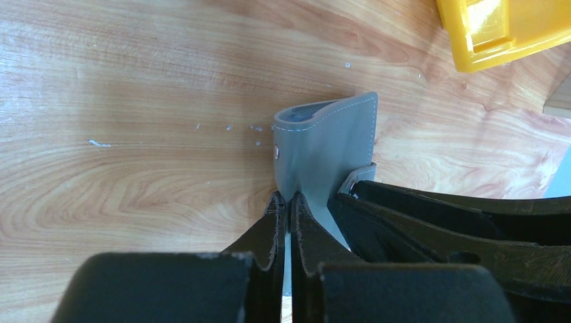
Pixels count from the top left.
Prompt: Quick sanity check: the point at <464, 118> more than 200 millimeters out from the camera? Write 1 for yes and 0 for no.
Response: 1

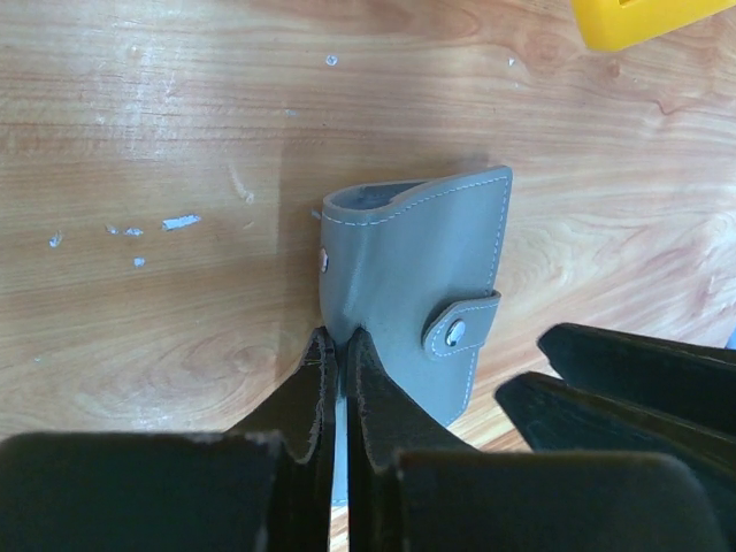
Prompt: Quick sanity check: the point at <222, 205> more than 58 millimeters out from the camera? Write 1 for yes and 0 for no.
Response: 1

